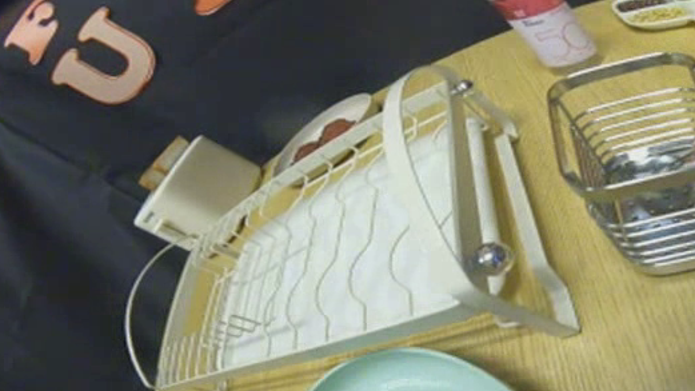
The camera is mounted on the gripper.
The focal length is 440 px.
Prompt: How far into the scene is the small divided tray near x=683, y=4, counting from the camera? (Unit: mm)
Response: about 309 mm

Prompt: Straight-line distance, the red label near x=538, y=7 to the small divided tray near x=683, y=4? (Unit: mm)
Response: about 164 mm

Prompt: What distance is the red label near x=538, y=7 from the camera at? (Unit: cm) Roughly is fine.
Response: about 33 cm

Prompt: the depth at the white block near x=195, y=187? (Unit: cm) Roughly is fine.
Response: about 65 cm

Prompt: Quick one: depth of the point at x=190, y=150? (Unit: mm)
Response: about 672 mm

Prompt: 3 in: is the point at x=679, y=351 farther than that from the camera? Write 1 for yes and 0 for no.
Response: 1

